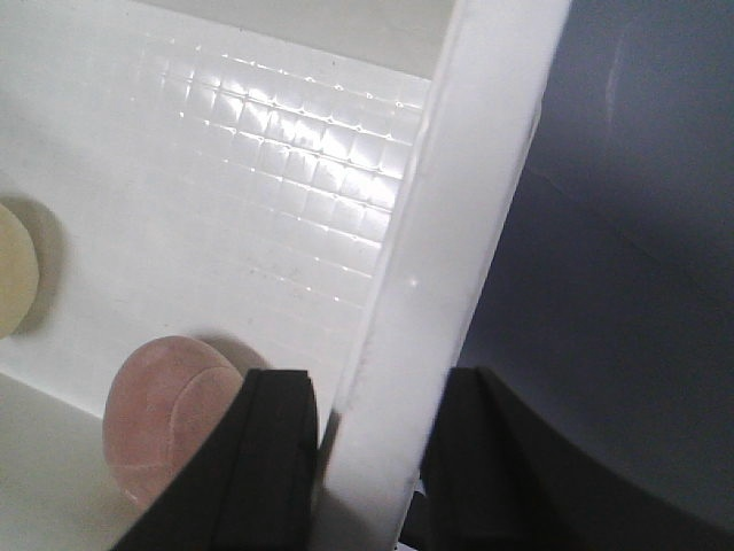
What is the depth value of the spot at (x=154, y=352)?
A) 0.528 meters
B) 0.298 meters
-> B
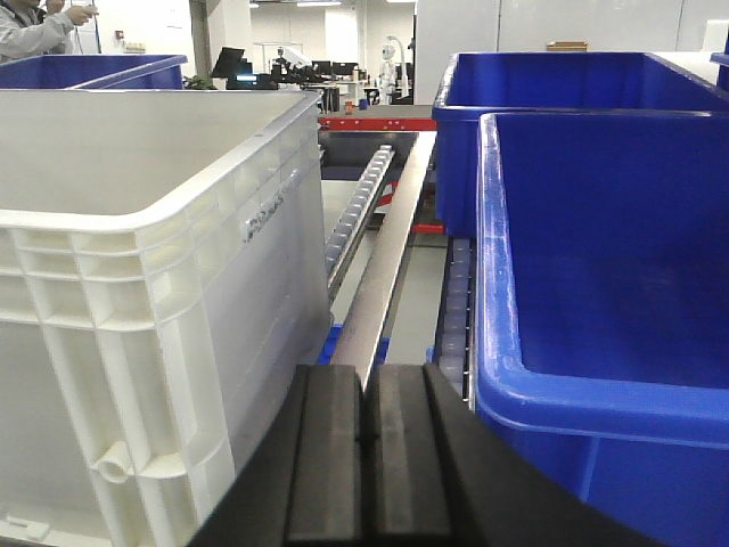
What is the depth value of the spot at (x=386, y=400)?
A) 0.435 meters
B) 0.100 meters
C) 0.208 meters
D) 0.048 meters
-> B
